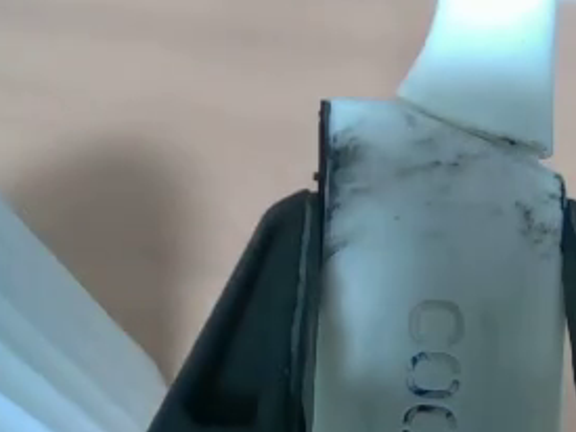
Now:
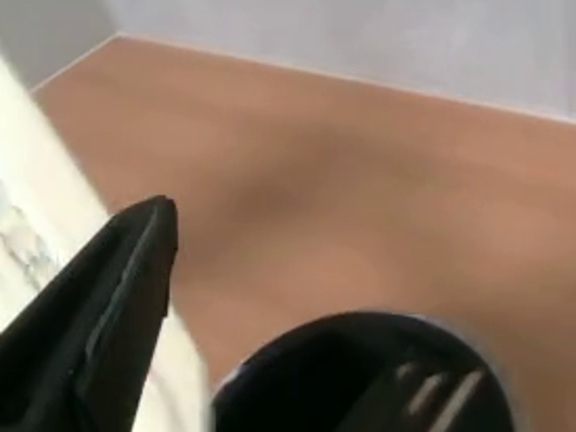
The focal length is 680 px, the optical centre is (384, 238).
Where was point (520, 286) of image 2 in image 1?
[153, 141]
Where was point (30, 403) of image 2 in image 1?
on the gripper
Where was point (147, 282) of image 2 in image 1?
on the gripper
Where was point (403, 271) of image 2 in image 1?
[20, 146]
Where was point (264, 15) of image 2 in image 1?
out of view
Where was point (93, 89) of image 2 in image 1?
out of view
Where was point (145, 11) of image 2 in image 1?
out of view
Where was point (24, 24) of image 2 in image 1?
out of view
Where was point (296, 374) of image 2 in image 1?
out of view
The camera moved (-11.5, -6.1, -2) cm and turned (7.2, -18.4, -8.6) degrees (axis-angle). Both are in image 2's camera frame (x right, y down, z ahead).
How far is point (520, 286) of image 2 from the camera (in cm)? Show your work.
In image 1: (153, 141)
Lens distortion: small
Without the rotation = (153, 141) rotated by (-7.2, 18.4, 8.6) degrees = (390, 215)
Shift in x = 390 - 520 = -130 px
Pixels from centre = 390 - 384 = 6 px
Depth = (focal length * move right - pixels from centre * move ahead) / shift = (680 * (-11.5) - 6 * (-2)) / (-130) = (-7820 - (-12)) / (-130) = -7808 / (-130) = 60.1 cm
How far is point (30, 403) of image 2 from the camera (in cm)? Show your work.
In image 1: it moves with the camera, so can't triangulate
Depth by eye ~ 8.5 cm
